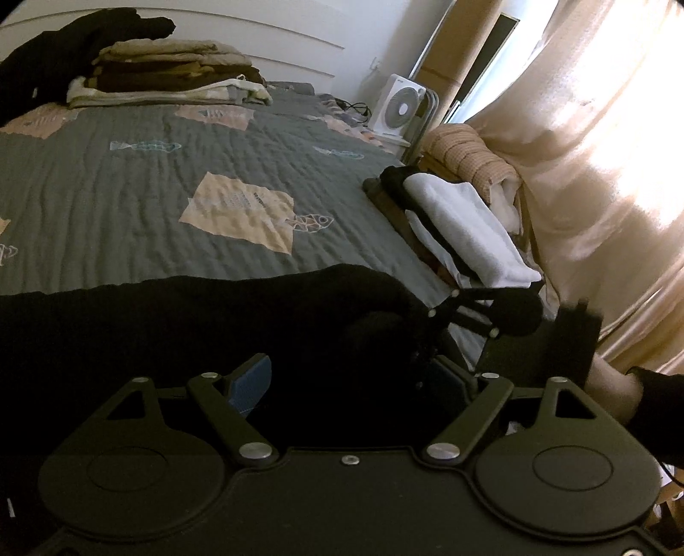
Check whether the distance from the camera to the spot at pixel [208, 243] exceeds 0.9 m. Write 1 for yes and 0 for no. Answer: 0
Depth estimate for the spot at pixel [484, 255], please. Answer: About 0.534 m.
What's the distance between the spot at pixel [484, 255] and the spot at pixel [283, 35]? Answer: About 1.333 m.
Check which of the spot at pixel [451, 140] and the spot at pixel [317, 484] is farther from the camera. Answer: The spot at pixel [451, 140].
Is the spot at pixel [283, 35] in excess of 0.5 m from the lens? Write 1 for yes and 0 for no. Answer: 1
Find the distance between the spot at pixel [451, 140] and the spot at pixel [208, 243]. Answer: About 1.227 m.
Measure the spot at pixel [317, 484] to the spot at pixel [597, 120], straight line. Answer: About 1.599 m.
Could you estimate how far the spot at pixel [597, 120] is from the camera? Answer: About 0.933 m.
